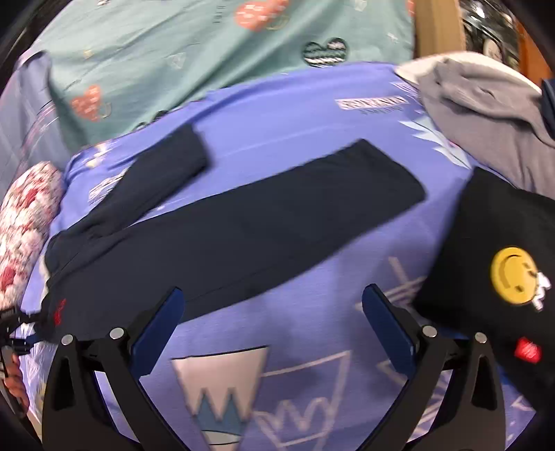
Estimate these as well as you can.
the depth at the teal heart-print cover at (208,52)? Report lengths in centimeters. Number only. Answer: 40.4
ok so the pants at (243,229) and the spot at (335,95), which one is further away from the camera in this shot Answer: spot at (335,95)
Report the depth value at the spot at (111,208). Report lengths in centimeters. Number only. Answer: 27.4
